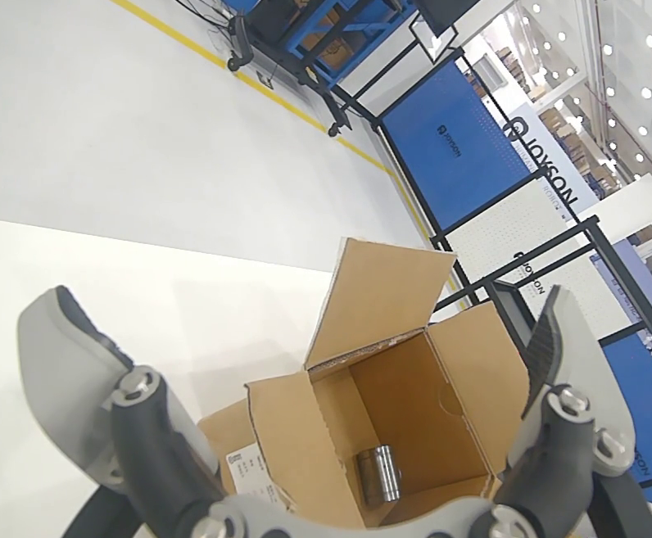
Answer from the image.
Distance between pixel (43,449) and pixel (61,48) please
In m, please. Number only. 1.74
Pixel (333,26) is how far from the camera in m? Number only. 2.85
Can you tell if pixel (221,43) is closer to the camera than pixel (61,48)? No
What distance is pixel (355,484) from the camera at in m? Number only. 0.53
